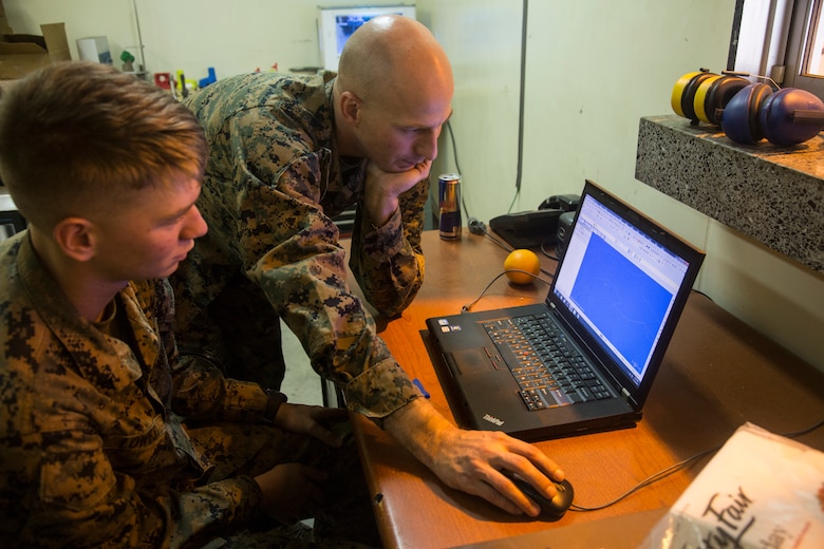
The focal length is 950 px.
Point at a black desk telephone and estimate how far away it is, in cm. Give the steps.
Location: (535, 222)
Edges: (501, 237), (580, 199)
Size in pixels = √((580 − 501)² + (237 − 199)²) = 88 px
True size ≈ 17.0 cm
Distance = focal length × true size / size in pixels = 950 × 17.0 / 88 = 183.5 cm
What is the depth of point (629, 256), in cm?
132.0
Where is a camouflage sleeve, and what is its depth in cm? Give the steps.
Location: (316, 286)
Edges: (255, 164), (381, 417)
Size in pixels = √((381 − 255)² + (417 − 164)²) = 283 px
True size ≈ 39.4 cm
Distance = focal length × true size / size in pixels = 950 × 39.4 / 283 = 132.3 cm
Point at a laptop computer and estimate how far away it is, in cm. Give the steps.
Location: (579, 318)
Edges: (463, 426), (682, 240)
Size in pixels = √((682 − 463)² + (426 − 240)²) = 287 px
True size ≈ 40.5 cm
Distance = focal length × true size / size in pixels = 950 × 40.5 / 287 = 134.1 cm
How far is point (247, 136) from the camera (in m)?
1.412
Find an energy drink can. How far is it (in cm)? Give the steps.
Location: (449, 205)
Edges: (448, 173), (450, 239)
Size in pixels = √((450 − 448)² + (239 − 173)²) = 66 px
True size ≈ 13.0 cm
Distance = focal length × true size / size in pixels = 950 × 13.0 / 66 = 187.1 cm
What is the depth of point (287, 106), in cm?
147.5
